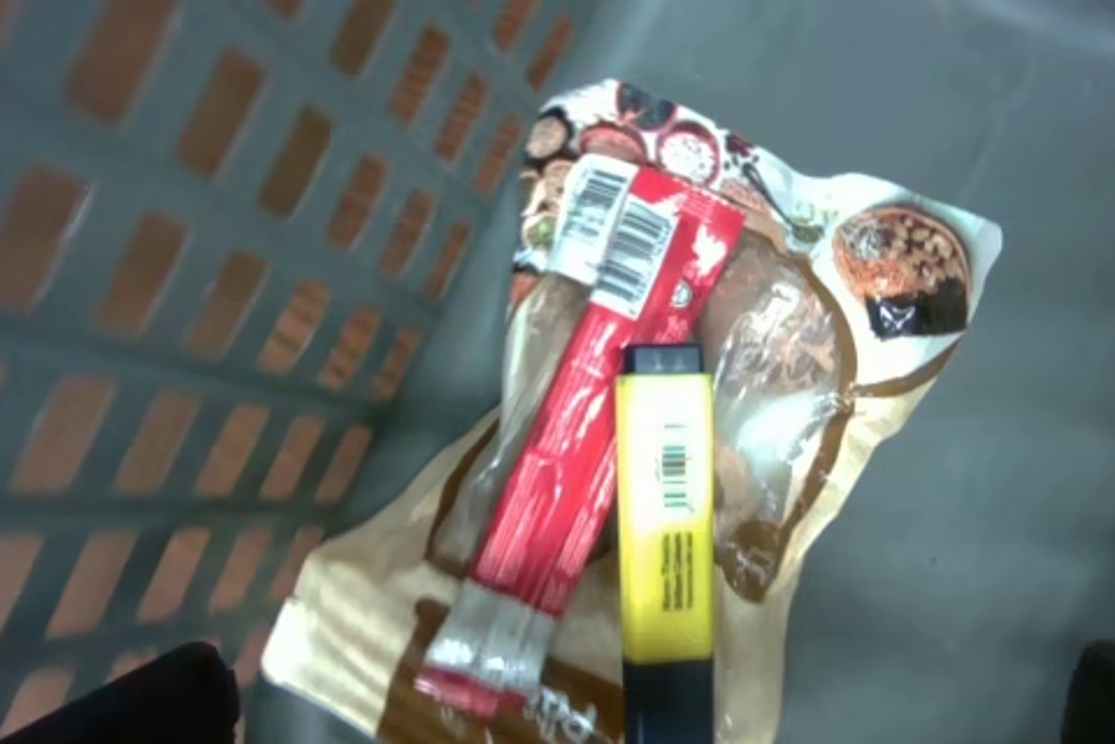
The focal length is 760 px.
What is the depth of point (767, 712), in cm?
21.3
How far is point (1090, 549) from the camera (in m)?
0.217
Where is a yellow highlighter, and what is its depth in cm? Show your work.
Pixel: (665, 415)
Opposite edges: (621, 562), (711, 562)
Size in pixels = 711 - 621 = 90 px
Physical size ≈ 2.4 cm
Depth = focal length * physical size / size in pixels = 760 * 2.4 / 90 = 20.3 cm
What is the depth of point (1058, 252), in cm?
22.5
